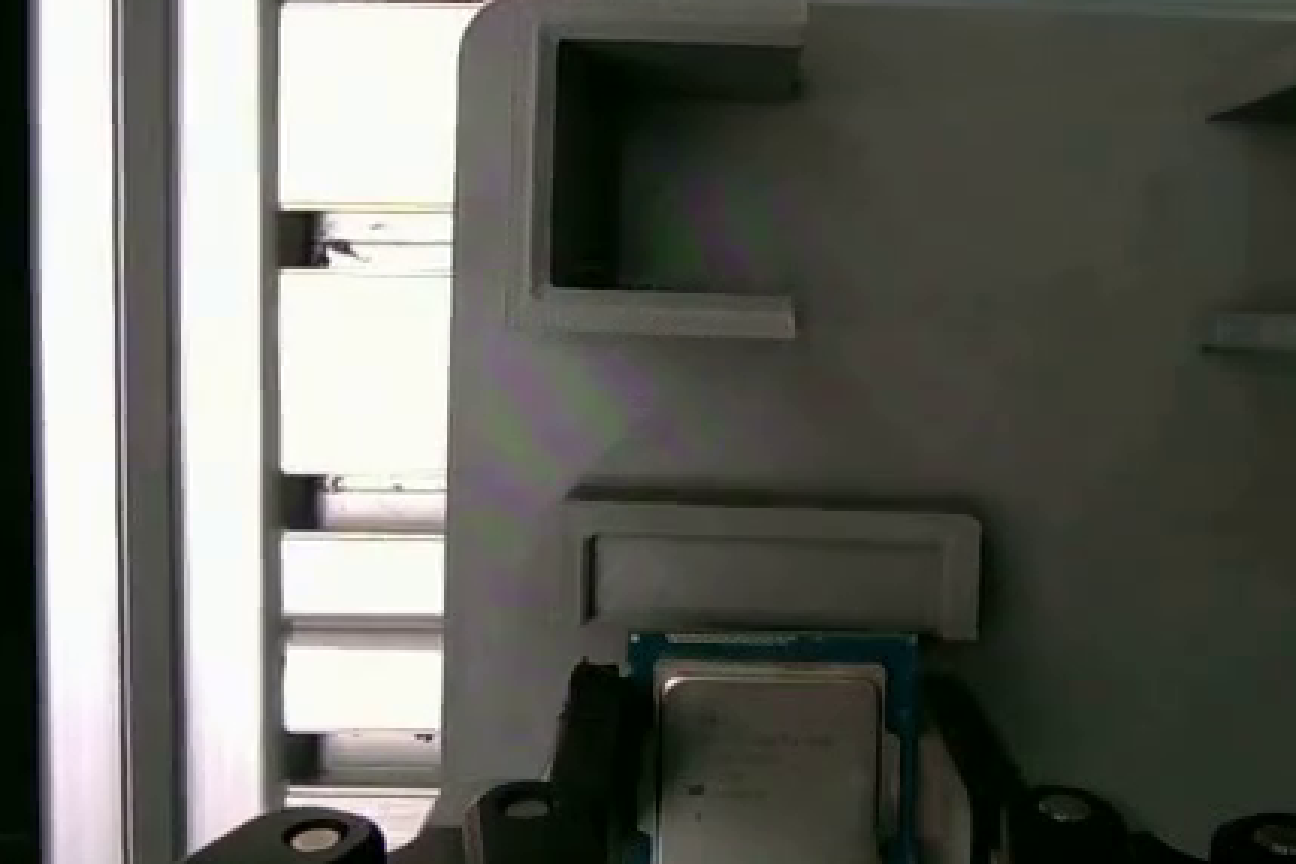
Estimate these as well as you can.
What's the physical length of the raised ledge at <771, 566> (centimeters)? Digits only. 5.7
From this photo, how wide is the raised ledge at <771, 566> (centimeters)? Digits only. 1.7
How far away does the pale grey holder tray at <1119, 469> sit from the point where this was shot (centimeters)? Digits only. 17.4
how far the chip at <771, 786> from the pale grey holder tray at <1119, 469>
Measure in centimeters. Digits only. 6.7
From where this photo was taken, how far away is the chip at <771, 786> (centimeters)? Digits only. 15.5
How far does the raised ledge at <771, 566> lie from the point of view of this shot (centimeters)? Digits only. 16.6
